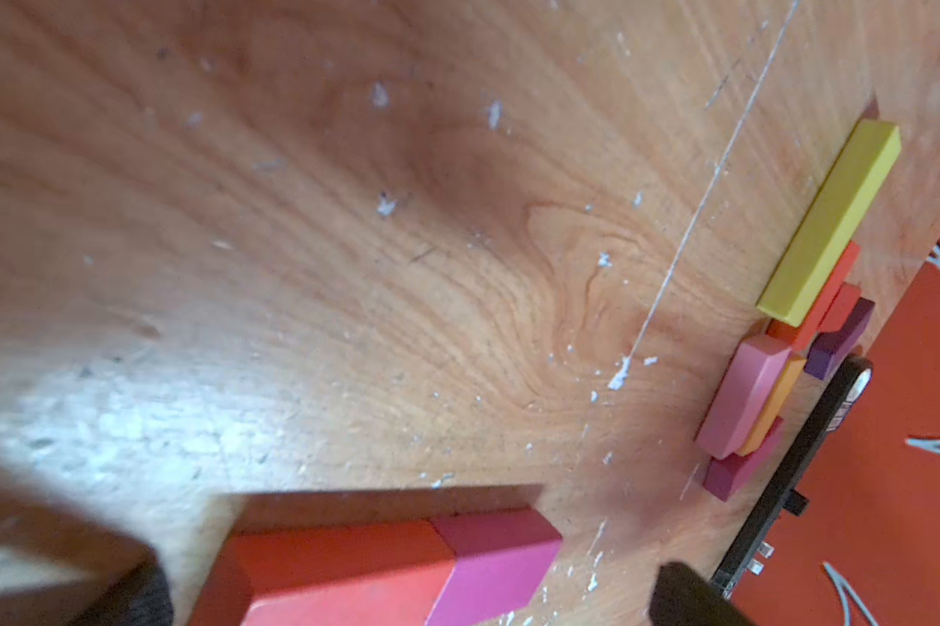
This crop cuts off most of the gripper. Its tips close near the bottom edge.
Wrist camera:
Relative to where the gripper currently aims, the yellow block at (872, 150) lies 206 millimetres right and 44 millimetres up.
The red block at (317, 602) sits 20 millimetres from the gripper's fingertips.
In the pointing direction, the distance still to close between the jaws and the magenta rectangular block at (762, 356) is 145 millimetres.
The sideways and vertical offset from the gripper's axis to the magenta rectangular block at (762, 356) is 174 millimetres right and 44 millimetres down.
